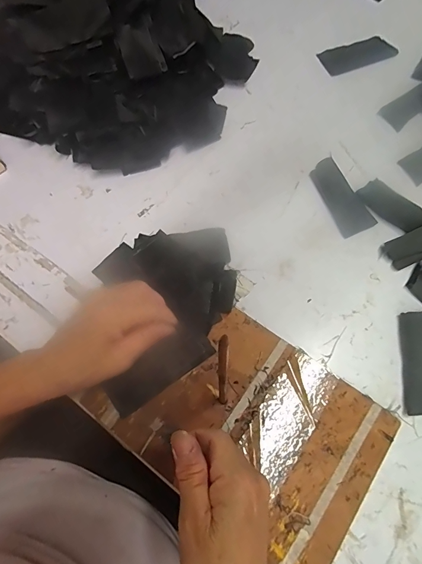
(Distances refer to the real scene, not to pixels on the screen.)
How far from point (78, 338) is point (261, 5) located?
0.65 meters

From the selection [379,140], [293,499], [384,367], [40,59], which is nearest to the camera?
[293,499]

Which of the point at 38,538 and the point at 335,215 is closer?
the point at 38,538

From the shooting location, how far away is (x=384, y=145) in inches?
18.88

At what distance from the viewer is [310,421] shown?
336mm

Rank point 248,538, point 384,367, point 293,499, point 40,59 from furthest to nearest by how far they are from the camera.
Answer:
point 40,59
point 384,367
point 293,499
point 248,538

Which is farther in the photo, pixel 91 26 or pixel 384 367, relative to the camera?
pixel 91 26

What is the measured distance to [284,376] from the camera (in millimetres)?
354

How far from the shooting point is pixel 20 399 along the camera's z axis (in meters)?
0.26

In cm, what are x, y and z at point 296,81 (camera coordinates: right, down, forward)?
(13.3, -31.4, 53.6)

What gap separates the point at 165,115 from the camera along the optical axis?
48.0 centimetres

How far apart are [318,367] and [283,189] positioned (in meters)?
0.24

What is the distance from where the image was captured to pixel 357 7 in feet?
1.94

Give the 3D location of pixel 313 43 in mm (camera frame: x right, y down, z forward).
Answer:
(169, -393, 565)

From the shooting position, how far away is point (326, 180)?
453 millimetres

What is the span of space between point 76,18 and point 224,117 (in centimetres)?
22.2

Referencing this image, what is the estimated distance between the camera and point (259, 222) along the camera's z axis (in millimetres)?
440

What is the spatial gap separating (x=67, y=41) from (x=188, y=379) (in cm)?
44.7

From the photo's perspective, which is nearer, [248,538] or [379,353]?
[248,538]

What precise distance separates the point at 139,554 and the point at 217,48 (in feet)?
2.12

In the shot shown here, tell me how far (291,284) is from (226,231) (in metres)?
0.10

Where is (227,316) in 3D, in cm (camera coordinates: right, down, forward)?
(1.9, 3.8, 37.9)

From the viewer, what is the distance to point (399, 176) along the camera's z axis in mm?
459
